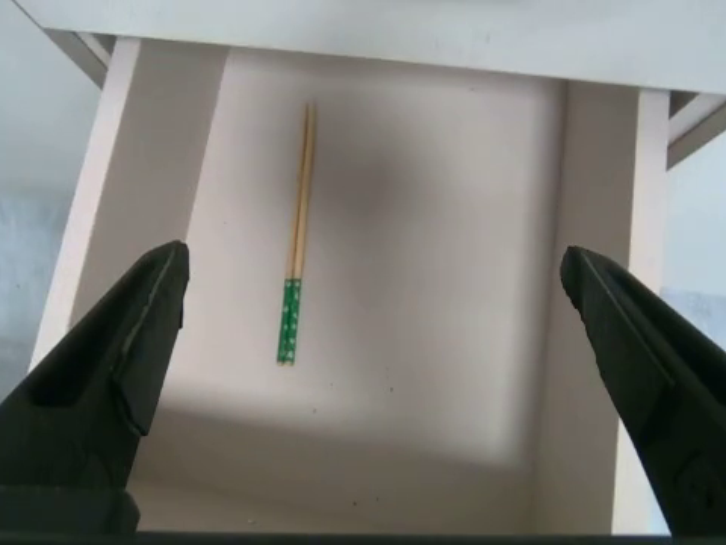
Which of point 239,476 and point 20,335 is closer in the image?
point 239,476

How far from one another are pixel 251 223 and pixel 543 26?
0.285 m

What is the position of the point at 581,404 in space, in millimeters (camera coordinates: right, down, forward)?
(141, 86, 327)

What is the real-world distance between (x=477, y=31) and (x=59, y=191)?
2.007 feet

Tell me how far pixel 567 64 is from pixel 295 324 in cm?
27.7

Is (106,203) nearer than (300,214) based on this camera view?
Yes

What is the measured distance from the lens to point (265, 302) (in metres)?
0.427

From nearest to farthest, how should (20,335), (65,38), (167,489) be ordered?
(65,38) → (167,489) → (20,335)

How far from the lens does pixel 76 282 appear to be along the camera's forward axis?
0.945 ft

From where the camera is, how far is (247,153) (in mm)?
442

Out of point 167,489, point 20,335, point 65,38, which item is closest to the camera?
point 65,38

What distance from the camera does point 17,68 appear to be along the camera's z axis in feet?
1.063

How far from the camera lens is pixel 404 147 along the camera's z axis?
1.441 ft

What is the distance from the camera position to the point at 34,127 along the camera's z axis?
0.426 metres

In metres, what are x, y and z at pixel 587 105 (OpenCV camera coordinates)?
(0.170, -0.127, 0.383)

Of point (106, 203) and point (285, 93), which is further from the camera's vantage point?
point (285, 93)

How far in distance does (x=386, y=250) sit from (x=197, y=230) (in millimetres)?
168

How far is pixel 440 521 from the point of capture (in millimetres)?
397

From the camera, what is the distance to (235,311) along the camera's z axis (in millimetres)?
427

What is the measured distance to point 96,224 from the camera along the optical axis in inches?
11.78

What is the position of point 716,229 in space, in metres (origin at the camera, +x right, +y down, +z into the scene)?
(0.312, -0.038, 0.449)

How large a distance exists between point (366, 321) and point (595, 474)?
0.199m

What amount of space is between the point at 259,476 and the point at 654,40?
1.289 feet
